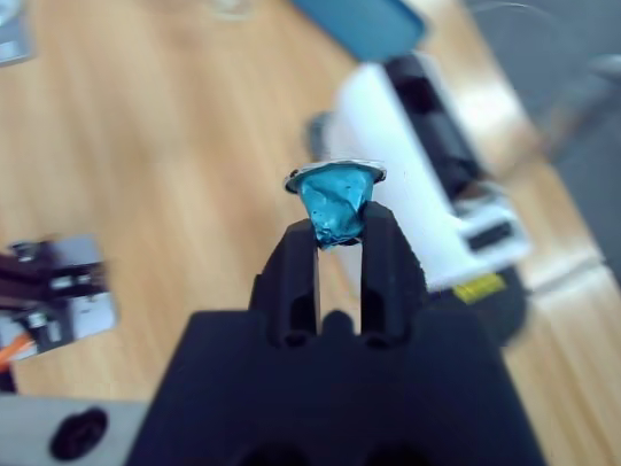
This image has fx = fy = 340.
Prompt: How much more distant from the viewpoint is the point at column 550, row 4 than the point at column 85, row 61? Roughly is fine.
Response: 132 centimetres

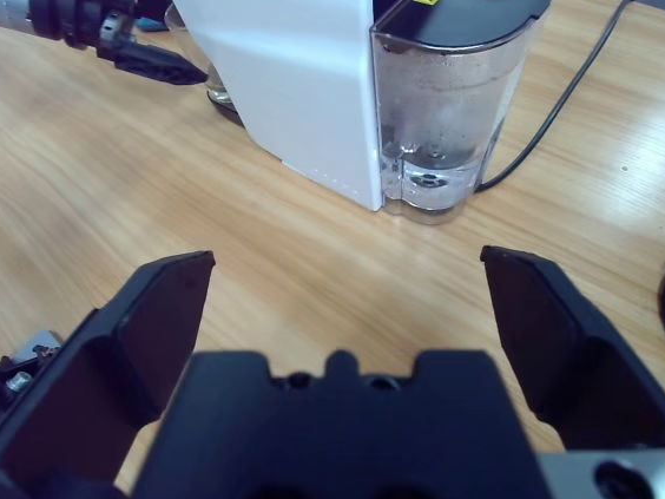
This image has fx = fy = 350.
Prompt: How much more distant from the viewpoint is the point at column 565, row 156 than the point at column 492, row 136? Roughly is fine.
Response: 7 centimetres

